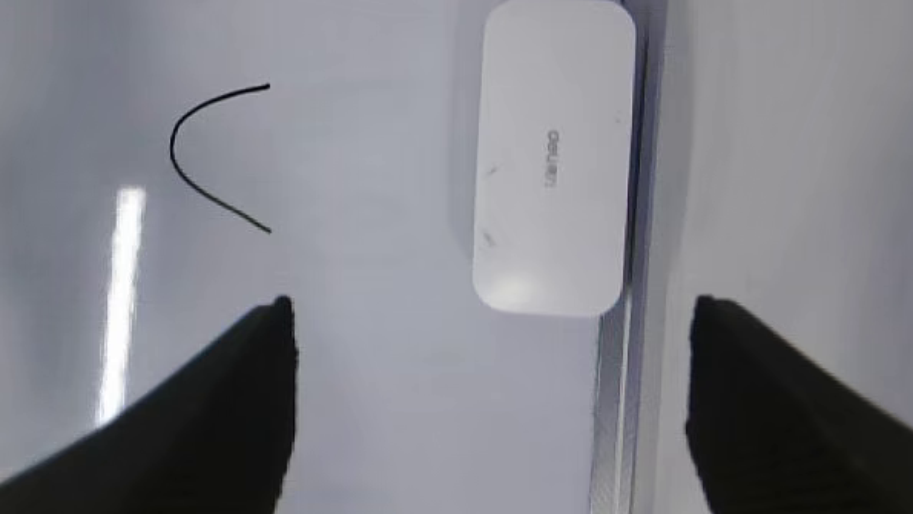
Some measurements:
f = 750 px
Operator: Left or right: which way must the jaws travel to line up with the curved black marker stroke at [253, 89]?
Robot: Left
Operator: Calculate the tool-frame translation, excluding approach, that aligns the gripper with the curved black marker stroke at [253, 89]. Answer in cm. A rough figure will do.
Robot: 10 centimeters left / 3 centimeters down
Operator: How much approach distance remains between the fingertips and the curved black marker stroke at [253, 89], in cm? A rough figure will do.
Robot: Approx. 24 centimeters
